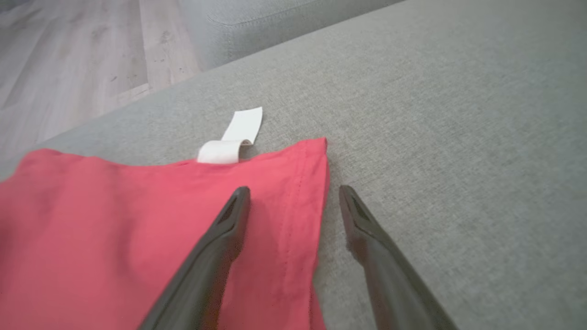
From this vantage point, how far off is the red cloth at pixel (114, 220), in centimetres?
10 cm.
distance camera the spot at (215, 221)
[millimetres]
83 mm.
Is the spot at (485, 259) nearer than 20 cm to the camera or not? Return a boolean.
True
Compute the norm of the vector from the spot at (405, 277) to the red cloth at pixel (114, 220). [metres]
0.12 m.
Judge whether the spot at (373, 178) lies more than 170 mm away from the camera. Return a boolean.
False
